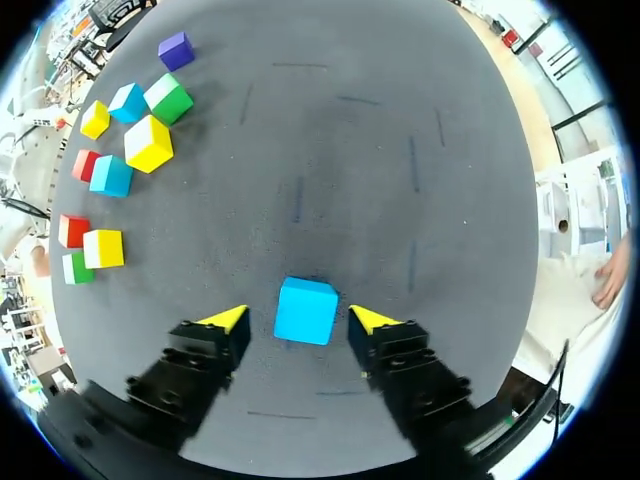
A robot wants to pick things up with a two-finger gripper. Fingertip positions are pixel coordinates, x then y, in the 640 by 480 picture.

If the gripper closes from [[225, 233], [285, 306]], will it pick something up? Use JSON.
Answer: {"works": false, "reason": "finger_hits_object"}

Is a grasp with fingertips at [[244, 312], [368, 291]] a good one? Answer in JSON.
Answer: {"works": true}

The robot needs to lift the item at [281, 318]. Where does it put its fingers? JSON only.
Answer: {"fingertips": [[264, 295], [347, 310]]}

